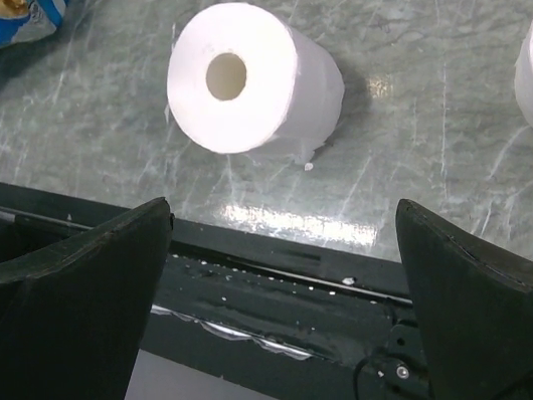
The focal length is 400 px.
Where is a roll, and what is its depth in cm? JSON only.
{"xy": [255, 89], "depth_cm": 27.1}
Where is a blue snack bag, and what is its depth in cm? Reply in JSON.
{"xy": [17, 4], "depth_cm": 39.9}
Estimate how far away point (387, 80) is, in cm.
33.4
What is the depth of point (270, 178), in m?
0.383
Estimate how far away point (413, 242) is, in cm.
12.8
